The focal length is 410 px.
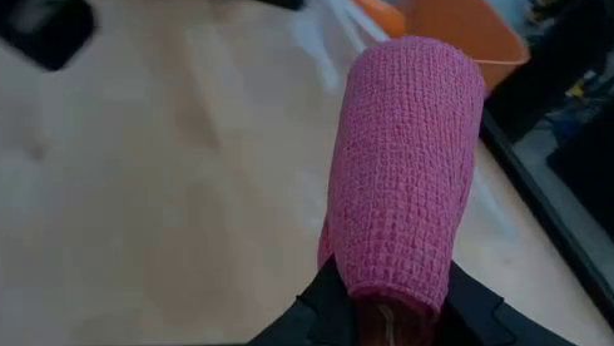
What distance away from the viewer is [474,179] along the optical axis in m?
0.473

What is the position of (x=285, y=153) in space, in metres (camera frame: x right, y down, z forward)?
(-0.020, -0.018, 0.400)

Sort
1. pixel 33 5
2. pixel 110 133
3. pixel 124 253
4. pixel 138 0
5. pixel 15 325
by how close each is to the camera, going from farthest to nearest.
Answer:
pixel 138 0
pixel 110 133
pixel 124 253
pixel 15 325
pixel 33 5

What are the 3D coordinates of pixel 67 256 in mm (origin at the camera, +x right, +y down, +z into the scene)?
(-159, 56, 282)

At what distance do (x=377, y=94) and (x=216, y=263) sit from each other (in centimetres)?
24.0

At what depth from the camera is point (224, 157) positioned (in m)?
0.374

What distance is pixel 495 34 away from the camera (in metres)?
0.478

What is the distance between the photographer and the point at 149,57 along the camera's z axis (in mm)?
419

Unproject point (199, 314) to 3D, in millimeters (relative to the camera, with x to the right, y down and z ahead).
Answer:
(-74, 98, 284)

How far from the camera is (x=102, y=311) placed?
10.56 inches

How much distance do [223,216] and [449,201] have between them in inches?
10.57

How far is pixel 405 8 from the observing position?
56.7 cm

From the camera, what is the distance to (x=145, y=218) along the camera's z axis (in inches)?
12.42

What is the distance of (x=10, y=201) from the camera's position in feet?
0.962

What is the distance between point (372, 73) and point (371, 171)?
1.27 inches

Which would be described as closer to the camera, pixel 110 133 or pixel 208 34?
pixel 110 133

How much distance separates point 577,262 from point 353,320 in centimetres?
48.3

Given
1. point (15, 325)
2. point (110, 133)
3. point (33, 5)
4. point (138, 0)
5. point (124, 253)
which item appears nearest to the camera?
point (33, 5)

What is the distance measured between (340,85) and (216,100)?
0.156 metres

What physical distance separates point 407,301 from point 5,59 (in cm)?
40.9

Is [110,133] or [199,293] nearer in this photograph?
[199,293]

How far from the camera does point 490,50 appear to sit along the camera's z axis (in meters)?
0.483

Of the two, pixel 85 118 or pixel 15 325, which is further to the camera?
pixel 85 118
